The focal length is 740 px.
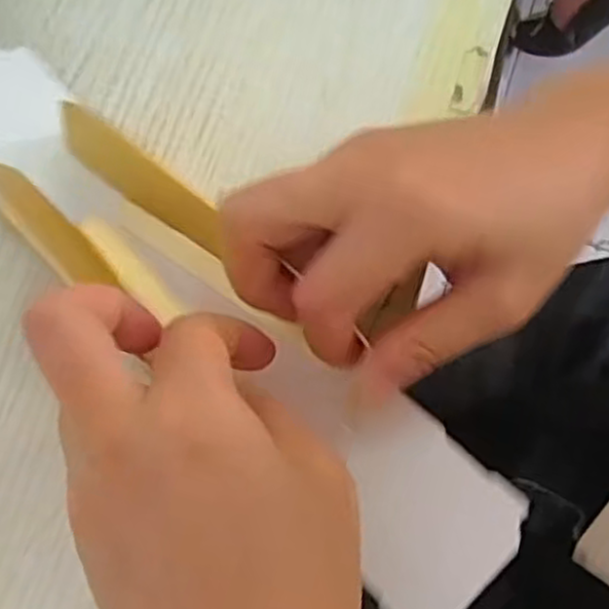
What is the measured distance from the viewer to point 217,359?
18.9cm

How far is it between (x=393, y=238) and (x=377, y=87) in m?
0.105

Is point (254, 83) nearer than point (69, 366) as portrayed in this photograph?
No

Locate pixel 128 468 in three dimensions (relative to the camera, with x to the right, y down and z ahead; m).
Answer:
(-0.041, 0.038, 0.171)

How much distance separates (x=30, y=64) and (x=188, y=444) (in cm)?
18.3

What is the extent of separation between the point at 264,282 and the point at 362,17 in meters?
0.128

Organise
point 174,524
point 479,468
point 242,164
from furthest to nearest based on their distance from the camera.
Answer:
1. point 242,164
2. point 479,468
3. point 174,524

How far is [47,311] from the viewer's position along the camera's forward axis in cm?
18.0

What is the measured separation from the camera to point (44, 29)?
29.4 centimetres

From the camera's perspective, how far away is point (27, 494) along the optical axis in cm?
24.1

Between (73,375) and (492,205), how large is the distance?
118 mm

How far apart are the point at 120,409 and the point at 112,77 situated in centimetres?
15.8

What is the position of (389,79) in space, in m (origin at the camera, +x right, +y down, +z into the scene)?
(0.031, -0.083, 0.280)

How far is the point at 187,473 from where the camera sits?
0.167m

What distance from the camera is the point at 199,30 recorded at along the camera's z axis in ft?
0.950

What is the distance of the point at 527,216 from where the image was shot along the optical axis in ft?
0.677

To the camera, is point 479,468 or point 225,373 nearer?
point 225,373

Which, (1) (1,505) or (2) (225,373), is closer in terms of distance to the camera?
(2) (225,373)

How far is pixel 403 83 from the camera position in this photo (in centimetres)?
27.9

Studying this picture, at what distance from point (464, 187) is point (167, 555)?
12.2 cm

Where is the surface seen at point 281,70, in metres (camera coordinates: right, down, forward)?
(-0.009, -0.087, 0.284)

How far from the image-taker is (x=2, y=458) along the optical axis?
0.245m

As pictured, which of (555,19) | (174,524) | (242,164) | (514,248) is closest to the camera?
(174,524)
